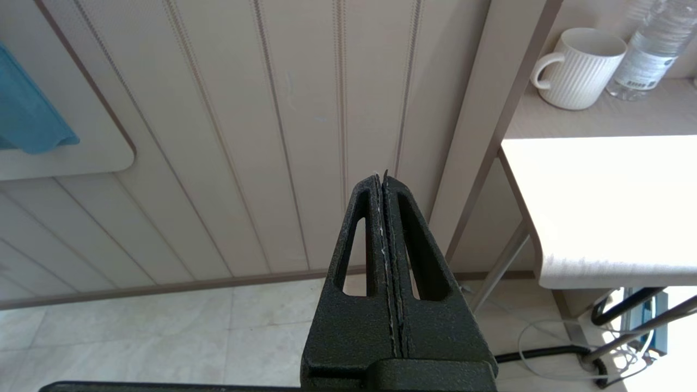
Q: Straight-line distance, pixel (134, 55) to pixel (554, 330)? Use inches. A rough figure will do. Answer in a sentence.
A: That's roughly 49 inches.
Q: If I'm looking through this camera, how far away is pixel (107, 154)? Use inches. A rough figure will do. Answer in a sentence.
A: I'd say 27 inches.
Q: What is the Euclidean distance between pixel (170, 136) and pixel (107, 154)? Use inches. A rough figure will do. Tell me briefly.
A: Approximately 5 inches.
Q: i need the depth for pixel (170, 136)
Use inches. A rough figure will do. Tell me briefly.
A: Looks like 27 inches.
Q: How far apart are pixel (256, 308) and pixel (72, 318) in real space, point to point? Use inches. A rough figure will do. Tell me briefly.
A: Somewhere around 23 inches.
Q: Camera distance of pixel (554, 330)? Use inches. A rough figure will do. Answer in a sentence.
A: It's roughly 42 inches from the lens.
